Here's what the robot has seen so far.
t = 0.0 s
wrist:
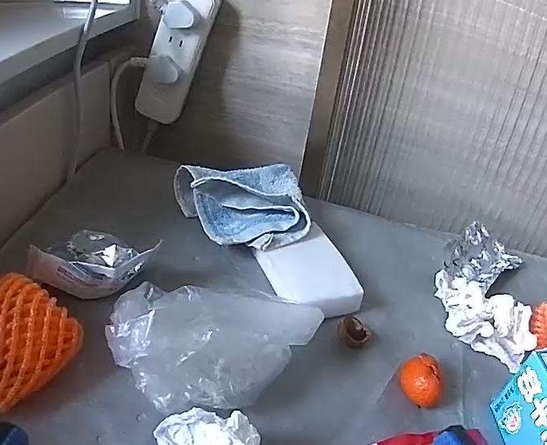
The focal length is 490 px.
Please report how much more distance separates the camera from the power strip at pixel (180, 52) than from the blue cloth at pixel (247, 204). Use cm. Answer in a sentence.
The power strip at pixel (180, 52) is 7.3 centimetres farther back.
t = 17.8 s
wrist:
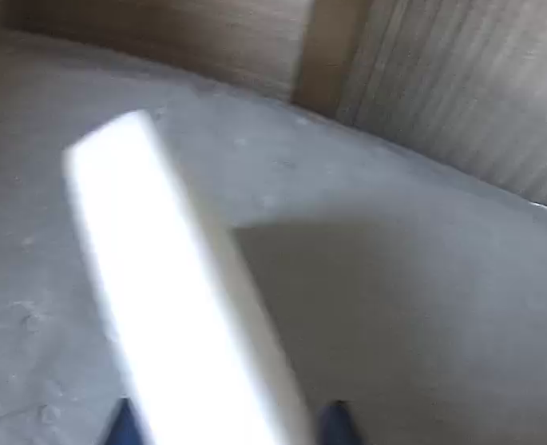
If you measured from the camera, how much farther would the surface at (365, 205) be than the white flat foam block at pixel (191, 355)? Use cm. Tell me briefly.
Roughly 8.6 centimetres.
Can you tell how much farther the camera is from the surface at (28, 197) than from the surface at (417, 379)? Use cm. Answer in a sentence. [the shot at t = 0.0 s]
The gap is 11.1 centimetres.
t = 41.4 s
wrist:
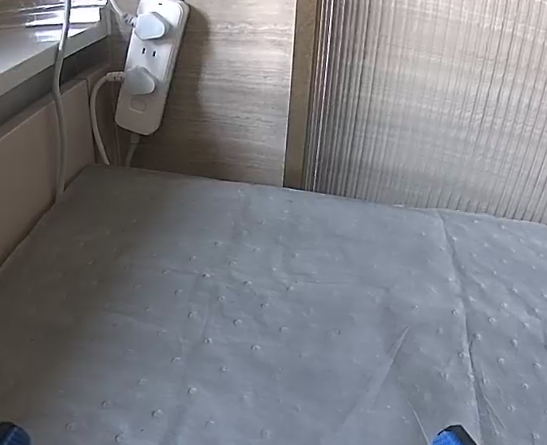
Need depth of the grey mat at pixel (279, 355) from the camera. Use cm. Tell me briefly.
32.2 centimetres, roughly.
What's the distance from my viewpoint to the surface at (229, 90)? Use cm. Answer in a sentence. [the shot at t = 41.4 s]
I'd say 54.8 centimetres.
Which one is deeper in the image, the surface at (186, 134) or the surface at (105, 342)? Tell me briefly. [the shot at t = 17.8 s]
the surface at (186, 134)
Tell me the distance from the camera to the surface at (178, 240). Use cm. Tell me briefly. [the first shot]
Close to 41.5 centimetres.
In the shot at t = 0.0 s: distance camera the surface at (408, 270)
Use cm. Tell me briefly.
42.9 centimetres, roughly.
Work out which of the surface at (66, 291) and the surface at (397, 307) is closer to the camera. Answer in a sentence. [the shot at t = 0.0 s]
The surface at (66, 291) is nearer.
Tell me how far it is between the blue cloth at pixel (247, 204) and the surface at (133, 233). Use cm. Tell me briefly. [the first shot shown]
About 10.2 centimetres, straight-line.
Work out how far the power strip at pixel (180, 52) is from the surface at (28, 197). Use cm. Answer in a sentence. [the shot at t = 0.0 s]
I'd say 21.9 centimetres.
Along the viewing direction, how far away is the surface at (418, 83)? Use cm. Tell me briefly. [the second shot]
Close to 23.9 centimetres.
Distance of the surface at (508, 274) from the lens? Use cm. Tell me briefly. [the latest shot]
Depth: 42.3 centimetres.
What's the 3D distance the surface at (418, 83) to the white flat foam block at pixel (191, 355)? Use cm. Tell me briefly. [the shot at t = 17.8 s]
Close to 20.3 centimetres.
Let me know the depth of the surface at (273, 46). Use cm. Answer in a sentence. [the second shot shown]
The camera is 26.1 centimetres from the surface at (273, 46).
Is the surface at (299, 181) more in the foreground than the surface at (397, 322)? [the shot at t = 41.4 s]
no
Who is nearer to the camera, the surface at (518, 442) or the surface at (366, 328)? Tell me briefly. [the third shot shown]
The surface at (518, 442).
